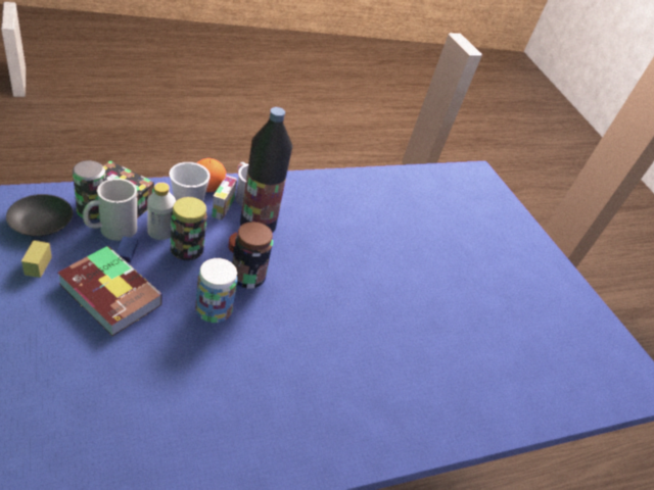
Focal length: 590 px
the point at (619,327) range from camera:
140 cm
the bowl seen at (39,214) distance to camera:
126 cm
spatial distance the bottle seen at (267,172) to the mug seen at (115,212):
33 cm
